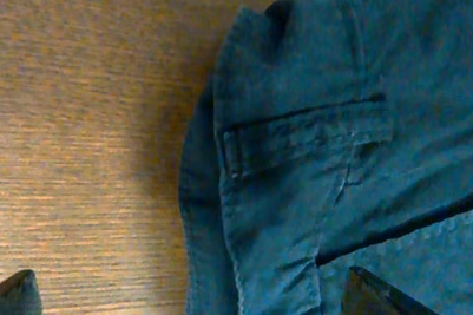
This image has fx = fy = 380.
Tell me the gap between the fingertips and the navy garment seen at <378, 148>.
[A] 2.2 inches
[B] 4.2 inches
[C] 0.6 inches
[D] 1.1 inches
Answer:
B
